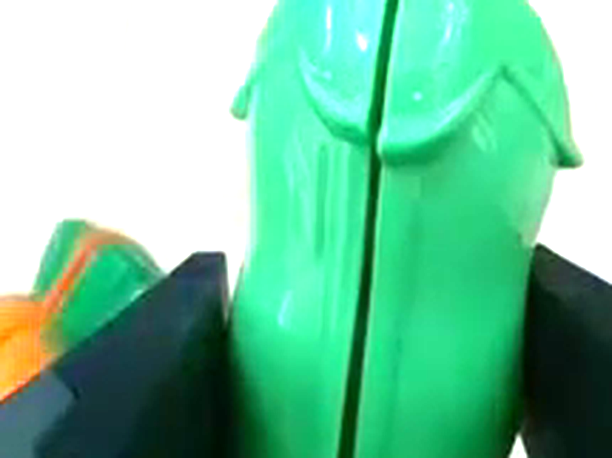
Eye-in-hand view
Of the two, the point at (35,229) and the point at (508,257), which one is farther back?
In terms of distance to the camera, between the point at (35,229) and the point at (508,257) the larger belongs to the point at (35,229).
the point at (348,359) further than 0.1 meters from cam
Nope
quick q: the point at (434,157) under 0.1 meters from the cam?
Yep
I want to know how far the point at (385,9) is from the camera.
The point at (385,9) is at a depth of 0.086 meters.
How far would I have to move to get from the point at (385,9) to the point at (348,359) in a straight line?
The distance separating the point at (385,9) and the point at (348,359) is roughly 0.033 meters.
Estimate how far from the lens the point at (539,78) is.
The point at (539,78) appears at a camera distance of 0.090 meters.
